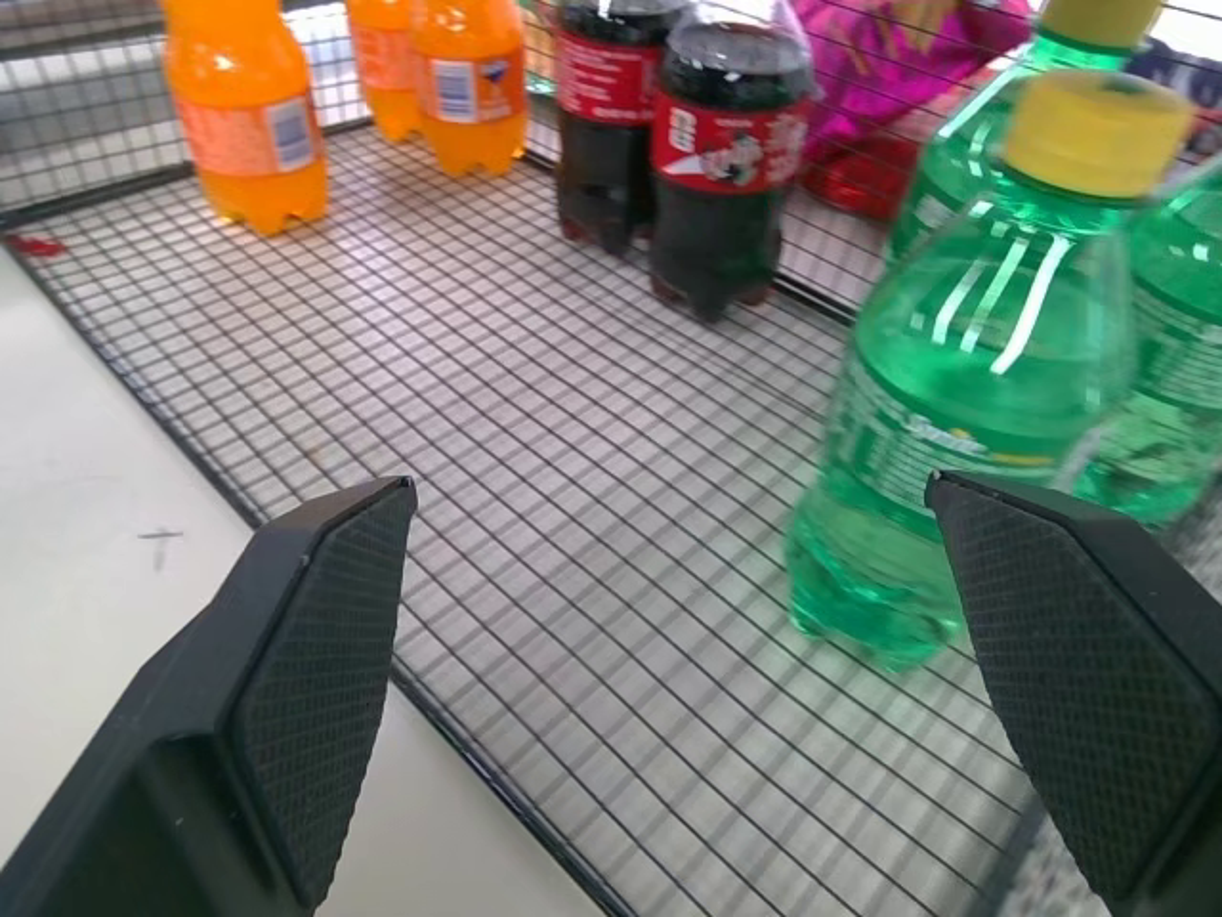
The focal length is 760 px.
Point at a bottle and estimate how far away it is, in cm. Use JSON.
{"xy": [990, 362], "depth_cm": 16.1}
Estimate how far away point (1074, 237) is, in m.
0.153
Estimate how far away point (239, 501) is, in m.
0.268
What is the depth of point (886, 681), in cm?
23.6
